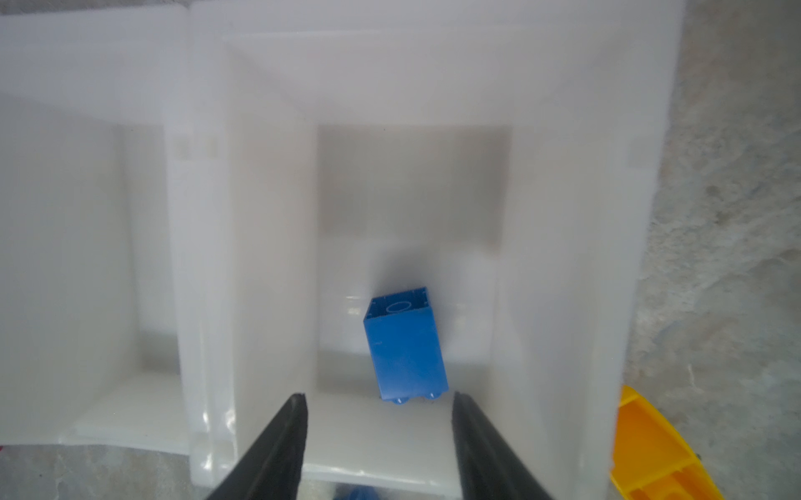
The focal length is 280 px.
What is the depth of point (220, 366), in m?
0.088
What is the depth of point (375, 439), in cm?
13.9
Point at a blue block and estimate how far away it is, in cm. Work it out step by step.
Pixel: (399, 320)
Edge pixels: (371, 355), (438, 341)
Size in pixels = √((438 - 371)² + (355 - 341)²) = 68 px
Actual size ≈ 3.1 cm
Distance from the camera = focal length × actual size / size in pixels = 280 × 3.1 / 68 = 12.8 cm
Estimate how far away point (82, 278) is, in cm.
14.8
